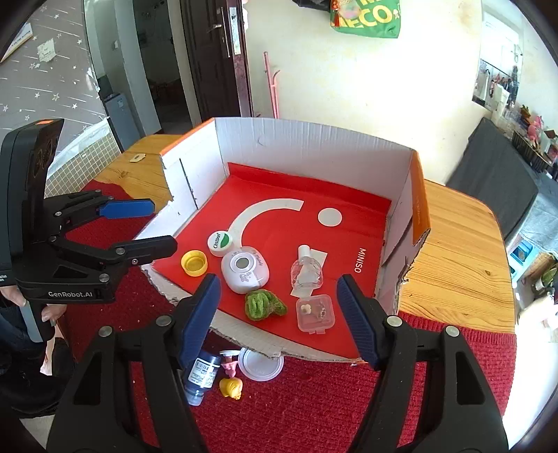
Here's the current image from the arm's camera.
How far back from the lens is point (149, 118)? About 209.4 centimetres.
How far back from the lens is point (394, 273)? About 17.7 centimetres.
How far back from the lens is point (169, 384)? About 4.3 centimetres.
